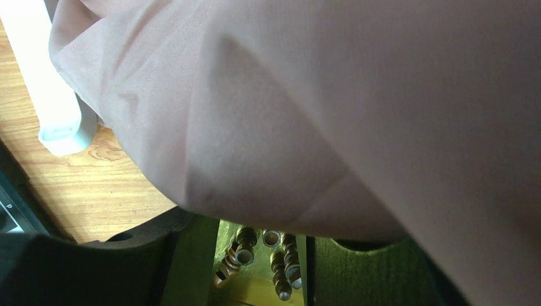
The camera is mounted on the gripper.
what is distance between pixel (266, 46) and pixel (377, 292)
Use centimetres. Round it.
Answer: About 8 centimetres
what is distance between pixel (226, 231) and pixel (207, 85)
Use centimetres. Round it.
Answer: About 15 centimetres
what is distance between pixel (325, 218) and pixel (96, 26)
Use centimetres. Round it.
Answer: About 15 centimetres
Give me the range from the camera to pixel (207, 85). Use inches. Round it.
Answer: About 4 inches
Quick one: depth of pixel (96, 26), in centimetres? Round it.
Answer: About 15 centimetres
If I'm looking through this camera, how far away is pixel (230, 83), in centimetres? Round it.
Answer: About 10 centimetres
